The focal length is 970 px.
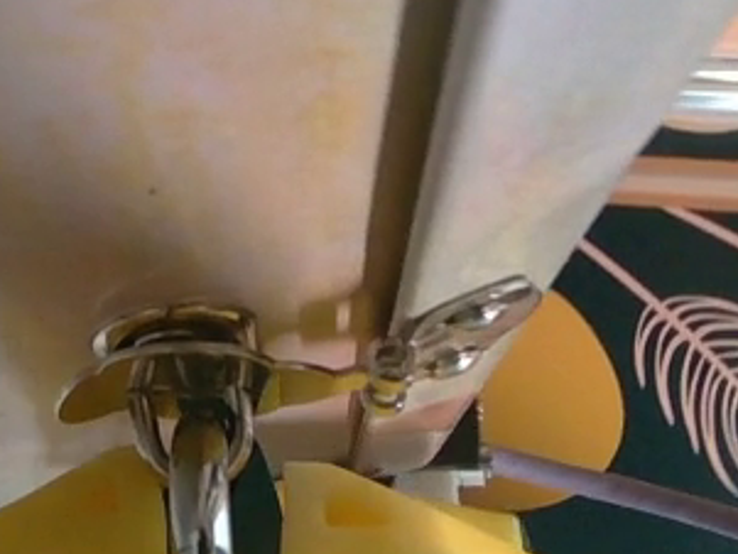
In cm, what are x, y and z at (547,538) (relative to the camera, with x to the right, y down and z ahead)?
(12.2, 18.0, 73.3)

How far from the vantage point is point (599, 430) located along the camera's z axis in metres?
0.755

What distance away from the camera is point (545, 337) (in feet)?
2.535

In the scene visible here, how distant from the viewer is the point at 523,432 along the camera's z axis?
75.2 centimetres

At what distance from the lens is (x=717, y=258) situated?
2.609 ft

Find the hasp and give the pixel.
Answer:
[170,344]

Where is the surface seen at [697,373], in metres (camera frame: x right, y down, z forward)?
(0.237, 0.068, 0.769)

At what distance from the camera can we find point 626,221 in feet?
2.630

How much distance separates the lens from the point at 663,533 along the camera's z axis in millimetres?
736

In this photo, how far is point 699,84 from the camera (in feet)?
2.676

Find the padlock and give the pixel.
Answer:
(202, 545)

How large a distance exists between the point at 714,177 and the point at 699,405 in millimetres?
182

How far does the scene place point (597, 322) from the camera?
77.7 cm
